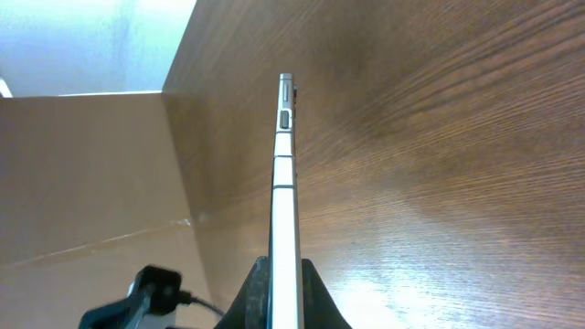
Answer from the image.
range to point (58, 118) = 79 cm
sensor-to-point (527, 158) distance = 21 cm
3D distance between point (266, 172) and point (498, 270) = 34 cm
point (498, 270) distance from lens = 23 cm
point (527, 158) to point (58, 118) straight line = 98 cm
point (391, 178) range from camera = 30 cm
